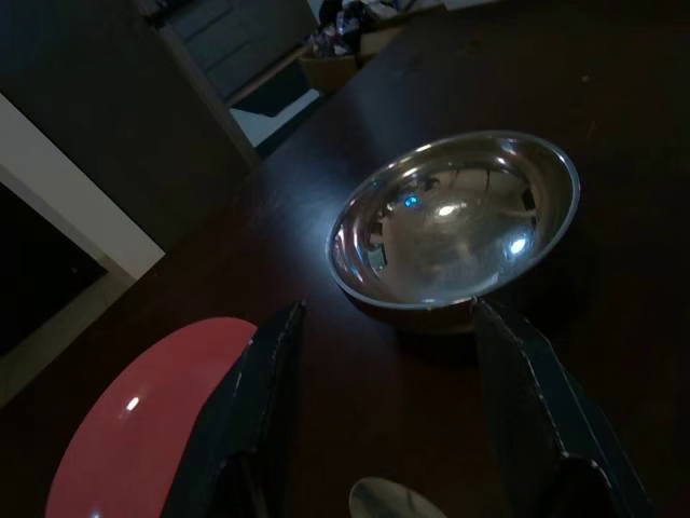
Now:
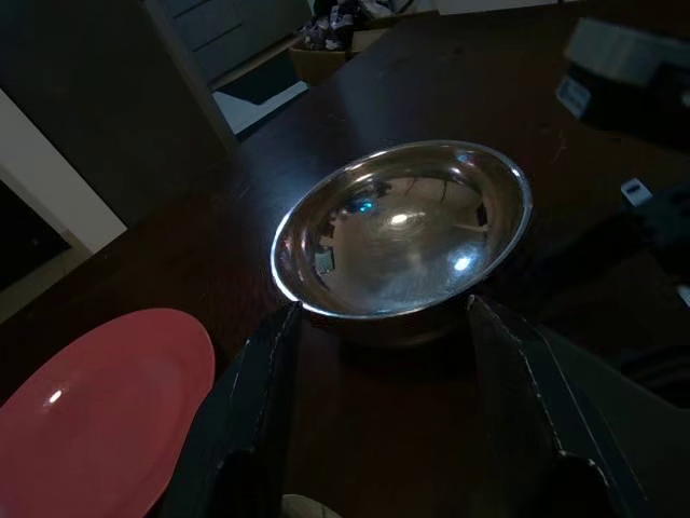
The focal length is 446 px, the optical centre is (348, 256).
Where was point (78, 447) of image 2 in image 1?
[158, 451]
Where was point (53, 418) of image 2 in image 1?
[131, 424]
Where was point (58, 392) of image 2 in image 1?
[135, 400]
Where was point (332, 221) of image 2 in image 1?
[380, 219]
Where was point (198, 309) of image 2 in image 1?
[253, 315]
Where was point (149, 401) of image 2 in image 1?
hidden
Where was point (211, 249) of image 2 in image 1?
[257, 258]
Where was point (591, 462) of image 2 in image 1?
on the gripper
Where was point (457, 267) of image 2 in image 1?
[508, 253]
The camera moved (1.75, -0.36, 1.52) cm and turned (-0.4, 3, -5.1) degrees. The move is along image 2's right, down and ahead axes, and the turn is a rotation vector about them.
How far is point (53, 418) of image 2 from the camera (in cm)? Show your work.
In image 1: (131, 424)
Lens distortion: small
Without the rotation = (131, 424) rotated by (0.4, -3, 5.1) degrees = (87, 404)
Disparity in x = 87 − 53 = 34 px
Pixels from centre = 87 − 348 = -261 px
Depth = (focal length × move right − pixels from centre × move ahead) ÷ disparity = (446 × 1.75 − (-261) × 1.52) ÷ 34 = (780.5 − (-396.72)) ÷ 34 = 1177.22 ÷ 34 = 34.6 cm
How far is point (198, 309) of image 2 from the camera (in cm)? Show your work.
In image 1: (253, 315)
Lens distortion: small
Without the rotation = (253, 315) rotated by (0.4, -3, 5.1) degrees = (224, 303)
Disparity in x = 224 − 198 = 26 px
Pixels from centre = 224 − 348 = -124 px
Depth = (focal length × move right − pixels from centre × move ahead) ÷ disparity = (446 × 1.75 − (-124) × 1.52) ÷ 26 = (780.5 − (-188.48)) ÷ 26 = 968.98 ÷ 26 = 37.3 cm
